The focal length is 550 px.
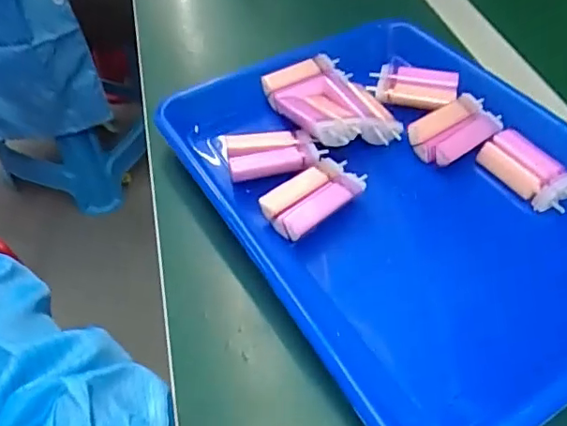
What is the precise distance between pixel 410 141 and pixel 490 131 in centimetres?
6.1

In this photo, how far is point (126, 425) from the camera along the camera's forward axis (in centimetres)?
25.2

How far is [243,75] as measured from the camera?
45.5 cm

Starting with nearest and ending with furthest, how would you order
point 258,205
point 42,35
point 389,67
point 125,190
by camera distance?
point 258,205 < point 389,67 < point 42,35 < point 125,190

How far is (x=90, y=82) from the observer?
49.73 inches

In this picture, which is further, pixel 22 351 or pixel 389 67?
pixel 389 67

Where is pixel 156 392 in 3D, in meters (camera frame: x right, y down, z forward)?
(-0.065, 0.092, 0.281)

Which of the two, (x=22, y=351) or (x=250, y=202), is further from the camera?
(x=250, y=202)

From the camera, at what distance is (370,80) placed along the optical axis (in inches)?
17.99

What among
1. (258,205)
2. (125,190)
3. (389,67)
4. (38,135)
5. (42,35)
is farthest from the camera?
(125,190)

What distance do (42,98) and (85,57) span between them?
0.149 m

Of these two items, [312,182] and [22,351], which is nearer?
[22,351]

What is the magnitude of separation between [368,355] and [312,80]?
24.1 cm

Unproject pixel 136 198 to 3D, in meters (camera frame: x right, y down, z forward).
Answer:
(-0.445, -0.044, 1.676)

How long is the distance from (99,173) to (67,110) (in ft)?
0.779

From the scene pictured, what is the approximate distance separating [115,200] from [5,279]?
1265 millimetres

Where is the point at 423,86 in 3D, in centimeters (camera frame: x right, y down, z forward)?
(11.5, -10.3, 45.0)

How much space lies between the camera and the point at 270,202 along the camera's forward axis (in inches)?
14.53

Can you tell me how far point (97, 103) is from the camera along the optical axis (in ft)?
4.289

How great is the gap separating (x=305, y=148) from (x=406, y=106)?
10.2 centimetres

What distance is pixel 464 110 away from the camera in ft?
1.372

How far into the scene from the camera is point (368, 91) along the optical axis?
17.67 inches

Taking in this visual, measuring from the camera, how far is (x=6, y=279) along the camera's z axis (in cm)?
33.2
